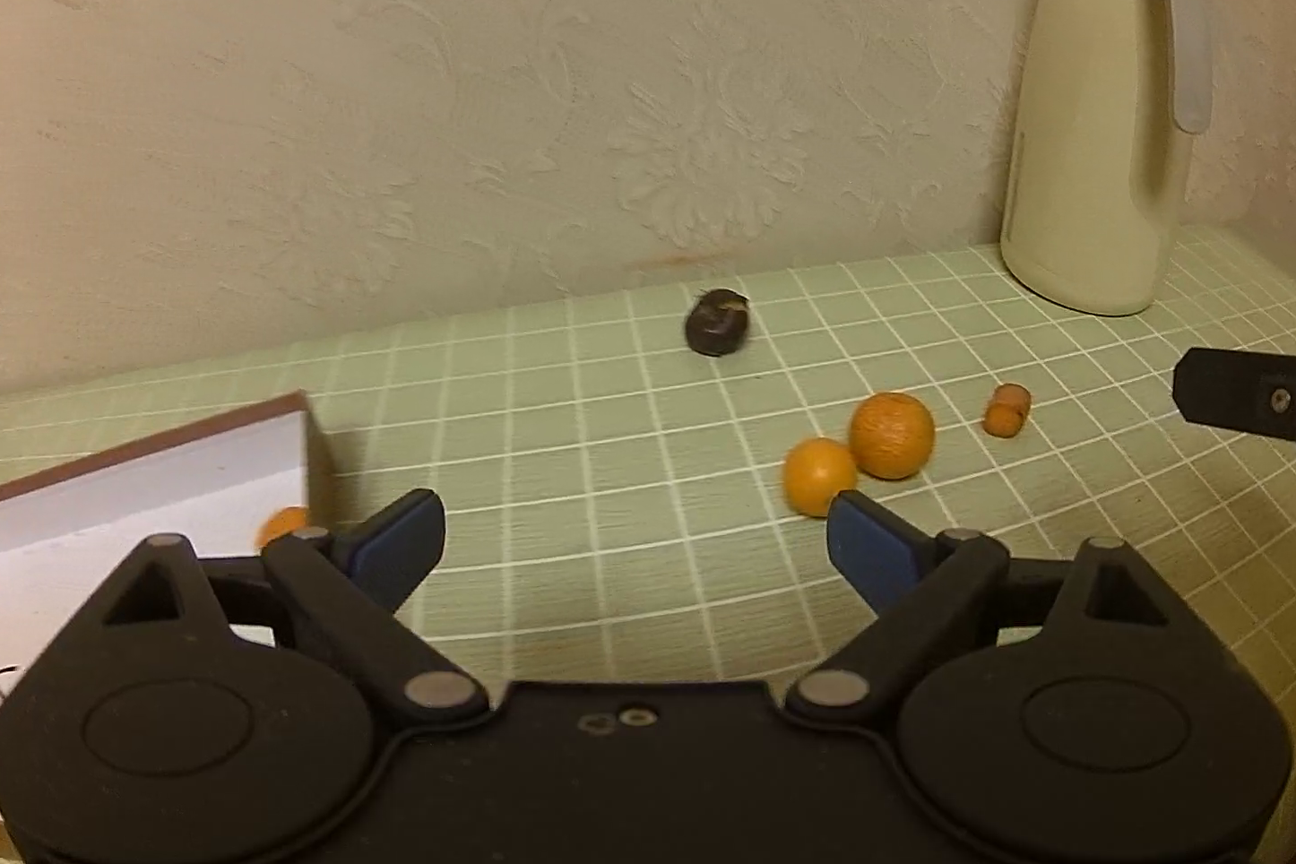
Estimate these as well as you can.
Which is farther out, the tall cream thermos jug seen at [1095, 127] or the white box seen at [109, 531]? the tall cream thermos jug
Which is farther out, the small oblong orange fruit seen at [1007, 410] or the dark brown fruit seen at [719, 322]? the dark brown fruit
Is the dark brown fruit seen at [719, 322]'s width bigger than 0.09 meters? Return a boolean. false
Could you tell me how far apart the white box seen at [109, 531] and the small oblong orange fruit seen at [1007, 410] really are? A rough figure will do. 48 centimeters
